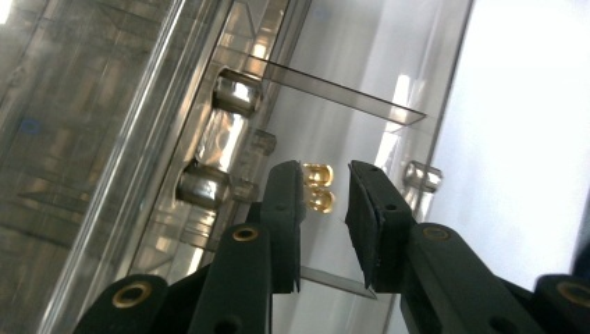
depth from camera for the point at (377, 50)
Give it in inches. approximately 6.6 in
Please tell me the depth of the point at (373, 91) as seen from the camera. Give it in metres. approximately 0.166 m
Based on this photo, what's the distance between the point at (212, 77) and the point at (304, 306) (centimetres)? approximately 12.6 cm
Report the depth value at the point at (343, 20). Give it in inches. approximately 6.7 in
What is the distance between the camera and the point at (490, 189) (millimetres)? approximately 167 mm
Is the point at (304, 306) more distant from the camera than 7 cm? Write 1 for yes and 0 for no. 1
